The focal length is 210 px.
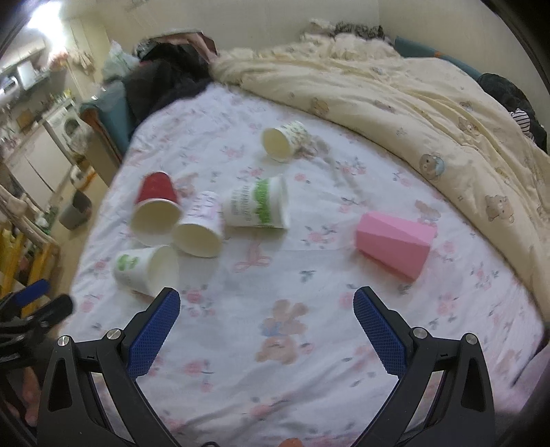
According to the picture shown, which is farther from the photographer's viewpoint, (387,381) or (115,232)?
(115,232)

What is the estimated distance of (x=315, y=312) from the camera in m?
0.225

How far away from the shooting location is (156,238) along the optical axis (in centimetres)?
29.1

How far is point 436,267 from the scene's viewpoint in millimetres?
215

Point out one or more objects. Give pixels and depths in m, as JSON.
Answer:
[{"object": "cream teddy-bear duvet", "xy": [395, 102], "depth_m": 0.363}, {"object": "red ribbed cup", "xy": [156, 206], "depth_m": 0.260}, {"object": "green-banded white cup", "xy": [256, 204], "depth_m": 0.259}, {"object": "green globe", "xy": [131, 262], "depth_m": 0.223}, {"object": "small cup", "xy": [283, 141], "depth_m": 0.353}, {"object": "pink faceted cup", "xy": [394, 242], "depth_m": 0.210}]

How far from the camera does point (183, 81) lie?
816 millimetres

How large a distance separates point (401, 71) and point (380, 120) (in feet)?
1.660

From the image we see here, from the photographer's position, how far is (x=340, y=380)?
0.168 m

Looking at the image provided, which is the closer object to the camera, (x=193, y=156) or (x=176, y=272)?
(x=176, y=272)

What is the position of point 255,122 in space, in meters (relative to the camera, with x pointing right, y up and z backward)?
(-0.029, 0.266, -0.483)

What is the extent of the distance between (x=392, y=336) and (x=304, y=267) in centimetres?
19.7

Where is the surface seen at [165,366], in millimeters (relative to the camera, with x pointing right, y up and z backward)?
(-125, -169, -198)

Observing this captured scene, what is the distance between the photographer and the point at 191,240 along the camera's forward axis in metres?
0.264

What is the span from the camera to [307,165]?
374mm

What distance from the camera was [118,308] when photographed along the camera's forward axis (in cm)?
24.2

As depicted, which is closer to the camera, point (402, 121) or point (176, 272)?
point (176, 272)

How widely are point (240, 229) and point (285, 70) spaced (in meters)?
0.527

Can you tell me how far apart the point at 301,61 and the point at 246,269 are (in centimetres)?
73.1
